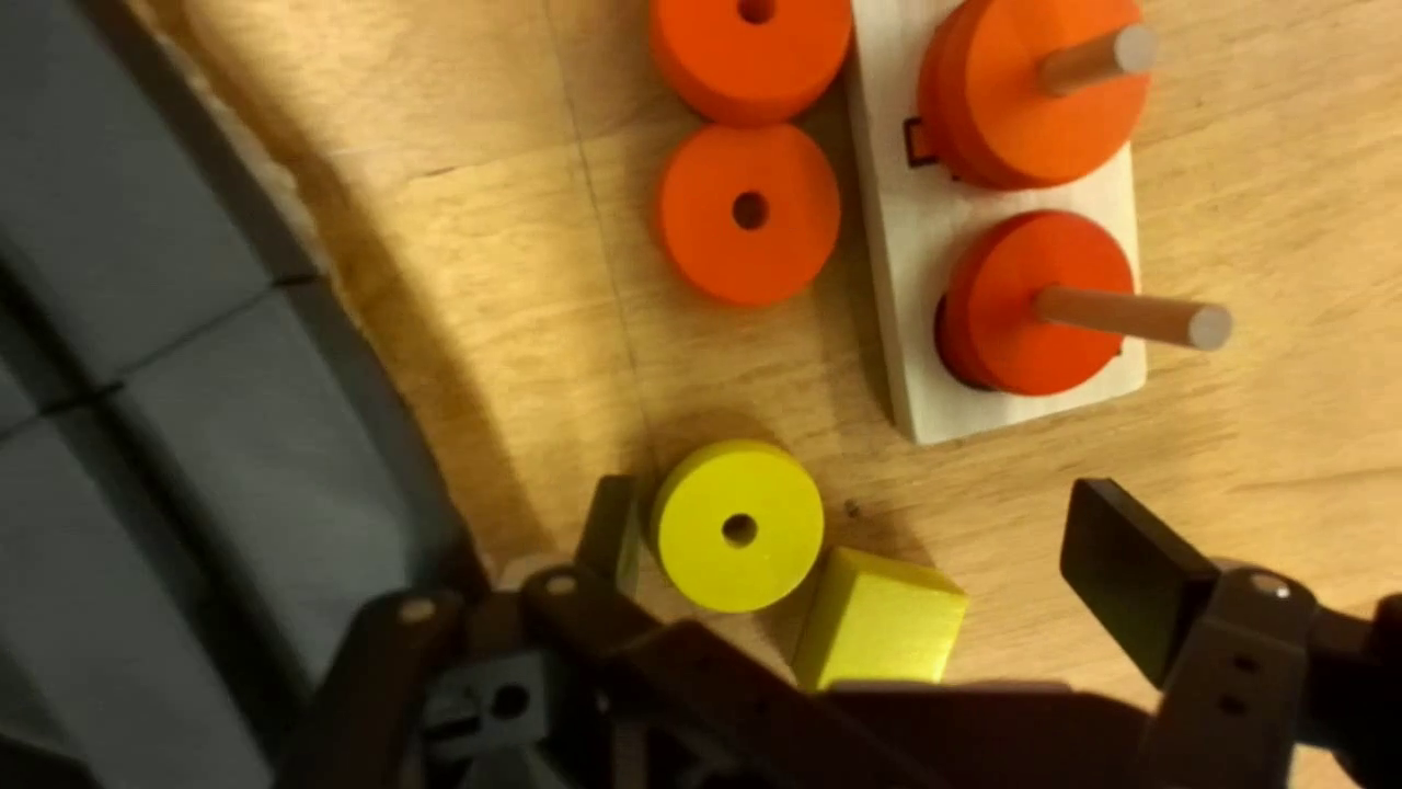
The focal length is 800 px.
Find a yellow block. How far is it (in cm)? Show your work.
Pixel: (893, 625)
Endpoints: (808, 611), (951, 652)
Size in pixels = √((951 − 808)² + (652 − 611)²) = 149 px
Actual size ≈ 3.2 cm
Depth = focal length × actual size ÷ size in pixels = 800 × 3.2 ÷ 149 = 17.2 cm
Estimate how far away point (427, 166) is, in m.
0.156
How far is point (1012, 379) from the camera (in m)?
0.158
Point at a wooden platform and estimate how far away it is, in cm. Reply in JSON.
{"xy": [915, 263], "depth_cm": 16.2}
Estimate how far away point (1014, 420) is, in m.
0.172
